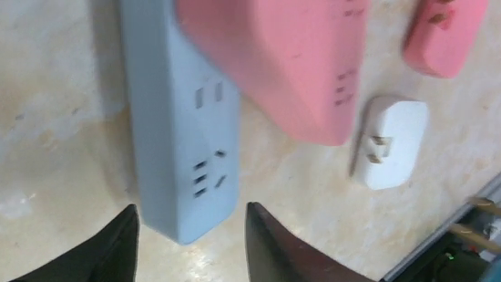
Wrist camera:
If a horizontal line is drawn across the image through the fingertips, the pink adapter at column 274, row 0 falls above it.
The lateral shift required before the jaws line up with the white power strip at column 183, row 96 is 0.4 centimeters to the left.
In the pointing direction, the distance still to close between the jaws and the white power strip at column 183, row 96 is 3.2 centimeters.
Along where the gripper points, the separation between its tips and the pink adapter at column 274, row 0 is 3.8 centimeters.
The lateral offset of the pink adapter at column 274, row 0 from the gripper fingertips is 2.5 centimeters to the right.
